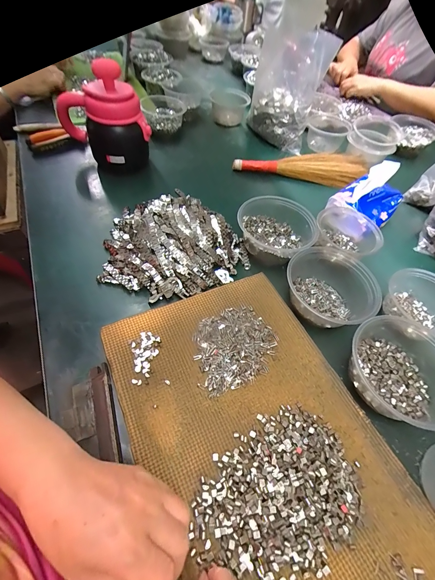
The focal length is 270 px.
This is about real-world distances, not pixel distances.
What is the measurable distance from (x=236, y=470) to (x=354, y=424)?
15.5 centimetres

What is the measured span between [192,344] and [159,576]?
216 millimetres

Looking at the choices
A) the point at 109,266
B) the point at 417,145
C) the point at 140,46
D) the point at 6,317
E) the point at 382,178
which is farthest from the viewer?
the point at 6,317

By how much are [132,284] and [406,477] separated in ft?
1.365

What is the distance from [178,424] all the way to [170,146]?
2.153ft

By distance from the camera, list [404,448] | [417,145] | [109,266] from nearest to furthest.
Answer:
[404,448]
[109,266]
[417,145]

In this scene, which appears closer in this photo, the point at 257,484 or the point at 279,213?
the point at 257,484

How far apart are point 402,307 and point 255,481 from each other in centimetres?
34.2

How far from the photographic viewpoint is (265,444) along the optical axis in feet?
0.985

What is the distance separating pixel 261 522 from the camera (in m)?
0.260

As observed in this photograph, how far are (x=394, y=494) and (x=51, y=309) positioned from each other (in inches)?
19.12

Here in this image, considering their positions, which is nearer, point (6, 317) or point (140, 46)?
point (140, 46)

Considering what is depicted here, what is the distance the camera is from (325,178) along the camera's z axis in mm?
624

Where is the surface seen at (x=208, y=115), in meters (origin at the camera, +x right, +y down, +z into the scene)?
(-0.027, -0.492, 0.759)

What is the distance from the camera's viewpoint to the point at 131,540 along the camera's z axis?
0.187m

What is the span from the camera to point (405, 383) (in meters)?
0.350

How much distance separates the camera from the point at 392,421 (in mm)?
341

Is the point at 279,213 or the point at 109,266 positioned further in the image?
the point at 279,213

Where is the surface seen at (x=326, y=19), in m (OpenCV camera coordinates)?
(0.449, -1.109, 1.105)

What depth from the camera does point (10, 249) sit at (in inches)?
19.48

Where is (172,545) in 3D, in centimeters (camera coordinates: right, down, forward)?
(-3.4, 19.4, 20.4)

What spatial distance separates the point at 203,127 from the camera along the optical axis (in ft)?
2.427

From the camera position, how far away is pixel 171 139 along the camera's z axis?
682 millimetres
